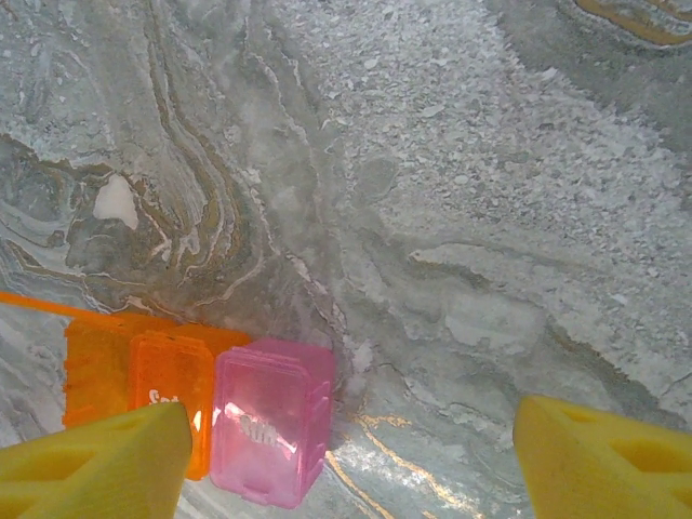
**Question:** Estimate how far the point at (x=409, y=87) lies from the point at (x=655, y=87) in the physical scene. Reply in plain English.
**Answer:** Straight-line distance, the point at (x=655, y=87) to the point at (x=409, y=87): 5.9 centimetres.

**Question:** The point at (x=164, y=152) or the point at (x=468, y=157): which one is nearer the camera? Reply in plain English.
**Answer:** Comparing how far the point at (x=164, y=152) and the point at (x=468, y=157) are from the camera, the nearer is the point at (x=468, y=157).

**Question:** please estimate depth for the point at (x=655, y=87)
Reply in plain English.
**Answer:** The distance between the camera and the point at (x=655, y=87) comes out to 9.8 centimetres.

**Question:** Please determine whether the point at (x=64, y=256) is closer to the camera than the point at (x=560, y=23). (yes/no)
**Answer:** No.

**Question:** quick q: the point at (x=270, y=439) under 5.9 centimetres from the cam? (yes/no)
**Answer:** No.

**Question:** So how far away from us is the point at (x=409, y=87) in this picture? Reply in plain English.
**Answer:** Relative to the camera, the point at (x=409, y=87) sits at a depth of 11.7 centimetres.

